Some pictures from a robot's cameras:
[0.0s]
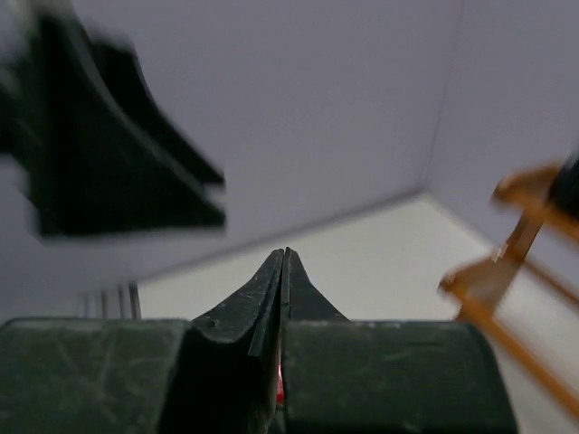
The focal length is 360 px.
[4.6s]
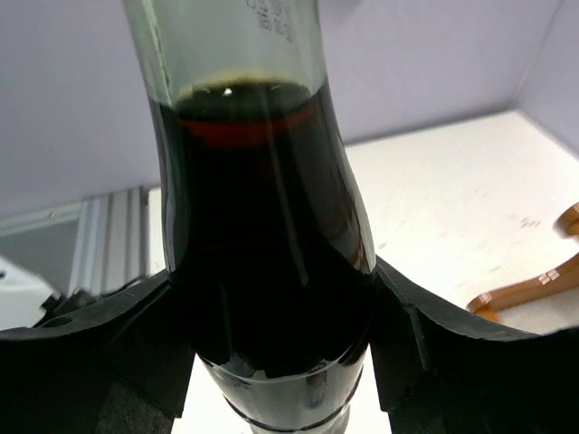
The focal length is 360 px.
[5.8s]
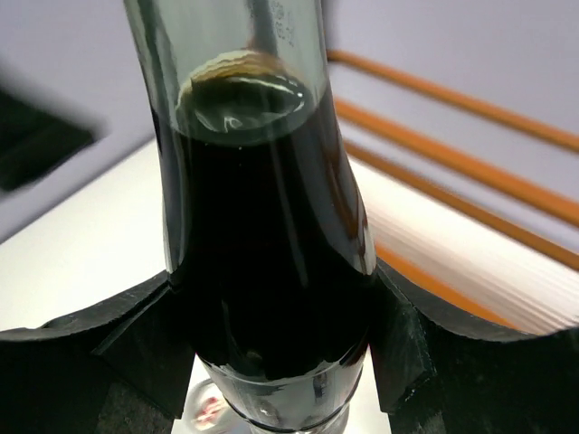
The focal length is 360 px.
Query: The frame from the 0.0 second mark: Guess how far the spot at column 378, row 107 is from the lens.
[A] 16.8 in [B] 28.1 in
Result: B
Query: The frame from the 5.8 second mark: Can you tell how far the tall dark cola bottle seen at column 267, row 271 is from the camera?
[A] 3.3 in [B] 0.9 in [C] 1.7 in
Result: A
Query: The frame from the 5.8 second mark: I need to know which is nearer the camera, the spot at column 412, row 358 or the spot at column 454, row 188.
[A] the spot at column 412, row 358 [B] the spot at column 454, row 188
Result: A
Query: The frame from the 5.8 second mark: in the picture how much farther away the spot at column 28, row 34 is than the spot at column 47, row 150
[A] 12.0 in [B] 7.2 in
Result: A
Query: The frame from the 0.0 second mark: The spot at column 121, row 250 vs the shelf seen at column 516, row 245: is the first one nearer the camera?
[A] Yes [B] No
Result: B
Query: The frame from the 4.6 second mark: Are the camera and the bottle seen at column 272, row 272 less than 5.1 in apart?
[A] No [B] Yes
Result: B
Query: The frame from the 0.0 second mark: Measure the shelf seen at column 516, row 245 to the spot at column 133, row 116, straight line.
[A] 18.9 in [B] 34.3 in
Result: A
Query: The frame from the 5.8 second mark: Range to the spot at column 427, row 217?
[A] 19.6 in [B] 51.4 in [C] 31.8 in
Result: A
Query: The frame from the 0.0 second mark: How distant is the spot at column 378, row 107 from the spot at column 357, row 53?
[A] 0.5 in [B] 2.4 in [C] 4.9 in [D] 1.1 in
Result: C
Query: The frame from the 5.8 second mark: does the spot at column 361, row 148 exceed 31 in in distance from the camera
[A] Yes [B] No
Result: B
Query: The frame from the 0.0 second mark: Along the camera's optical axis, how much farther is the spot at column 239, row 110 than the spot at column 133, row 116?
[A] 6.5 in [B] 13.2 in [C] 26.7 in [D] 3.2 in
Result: B
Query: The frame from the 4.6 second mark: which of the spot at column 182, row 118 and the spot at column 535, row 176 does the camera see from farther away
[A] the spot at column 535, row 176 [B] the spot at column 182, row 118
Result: A
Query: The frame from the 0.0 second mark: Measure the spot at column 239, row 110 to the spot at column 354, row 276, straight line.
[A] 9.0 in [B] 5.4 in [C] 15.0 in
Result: C
